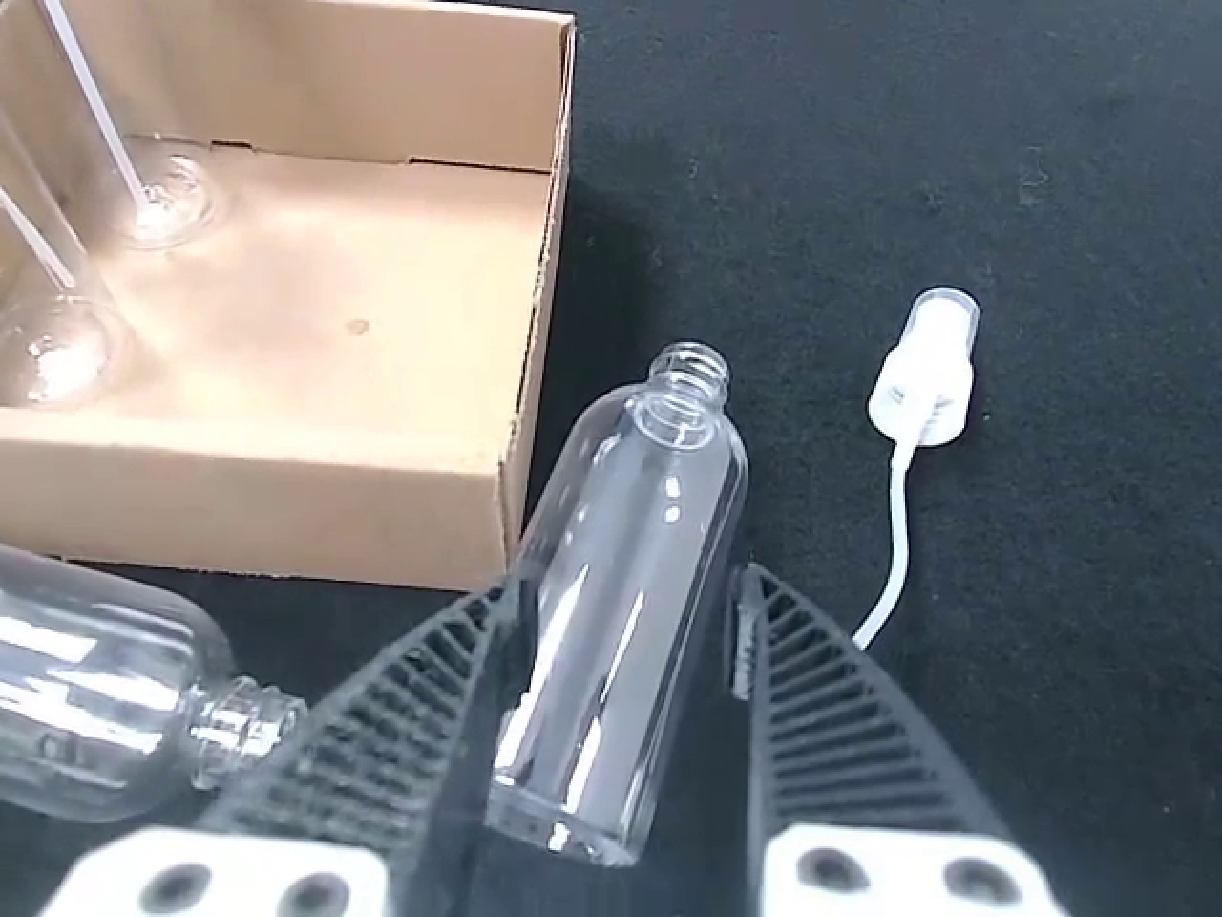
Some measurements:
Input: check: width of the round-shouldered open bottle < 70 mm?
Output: Yes
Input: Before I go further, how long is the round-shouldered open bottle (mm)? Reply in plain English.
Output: Taking its longest dimension, the round-shouldered open bottle measures about 110 mm.
